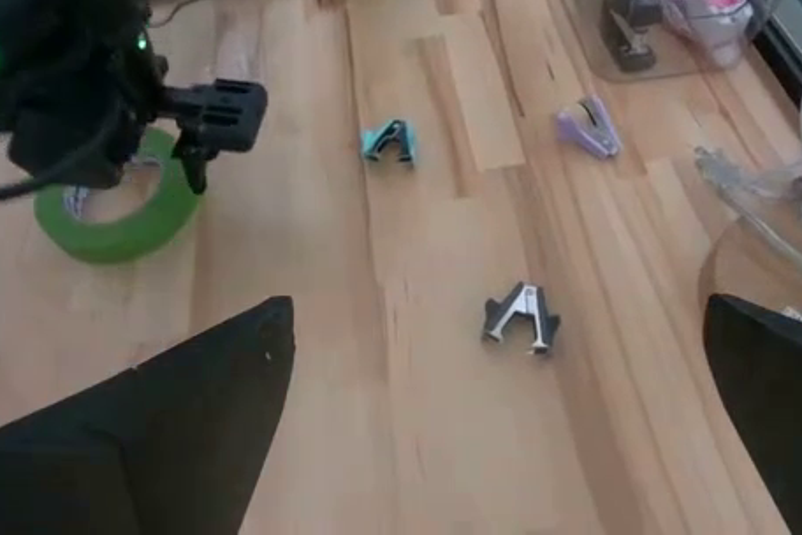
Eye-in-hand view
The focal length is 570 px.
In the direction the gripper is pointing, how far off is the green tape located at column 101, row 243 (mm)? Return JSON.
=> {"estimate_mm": 298}
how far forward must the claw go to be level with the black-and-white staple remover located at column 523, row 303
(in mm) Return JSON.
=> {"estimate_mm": 257}
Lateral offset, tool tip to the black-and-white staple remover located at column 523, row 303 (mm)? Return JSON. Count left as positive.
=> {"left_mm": -39}
